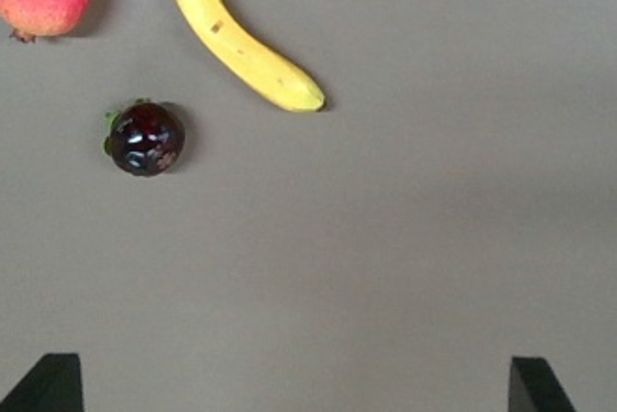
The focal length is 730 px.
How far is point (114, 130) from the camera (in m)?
0.582
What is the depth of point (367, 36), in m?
0.605
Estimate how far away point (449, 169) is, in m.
0.624
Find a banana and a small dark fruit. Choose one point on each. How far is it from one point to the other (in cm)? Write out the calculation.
Banana: at (257, 64), depth ≈ 57.5 cm
Small dark fruit: at (144, 139), depth ≈ 57.9 cm
Offset in the image plane ≈ 10.8 cm
Depth offset = 57.9 − 57.5 = 0.4 cm
Total distance = √(offset in the image plane² + depth offset²) = √(10.8² + 0.4²) = 10.8 cm
